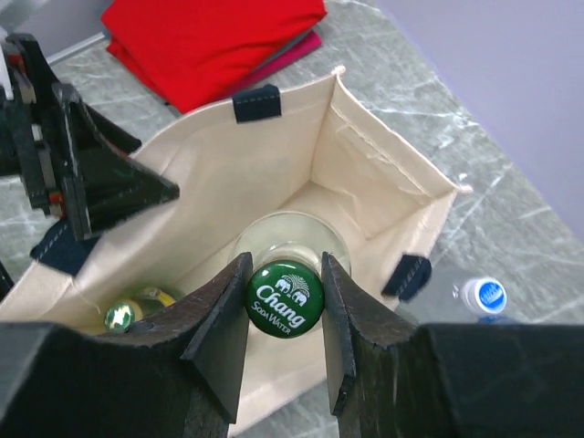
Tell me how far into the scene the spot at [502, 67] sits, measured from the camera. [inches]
~20.4 in

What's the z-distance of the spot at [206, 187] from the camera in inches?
~14.0 in

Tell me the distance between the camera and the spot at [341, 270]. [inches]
~4.9 in

